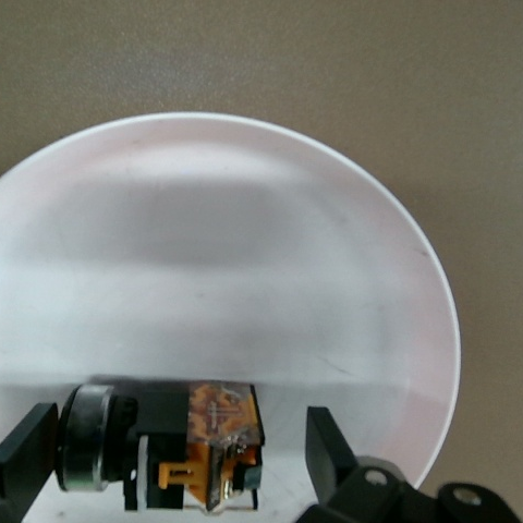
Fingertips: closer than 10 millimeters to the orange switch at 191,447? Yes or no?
no

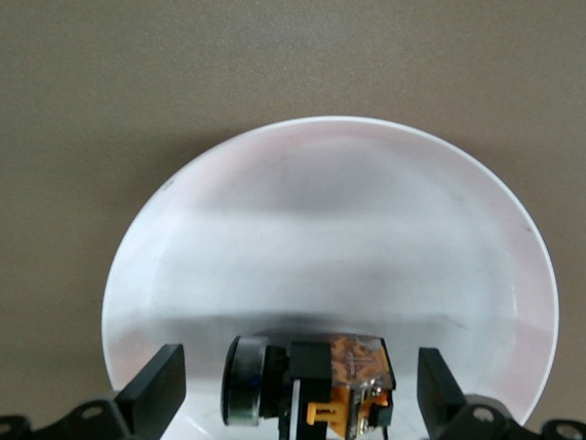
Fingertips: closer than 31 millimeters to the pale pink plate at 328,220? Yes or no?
no

